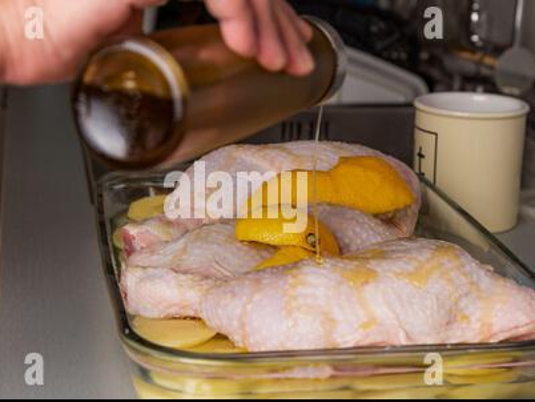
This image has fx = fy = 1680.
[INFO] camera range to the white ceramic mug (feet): 4.3
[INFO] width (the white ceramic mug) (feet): 0.3
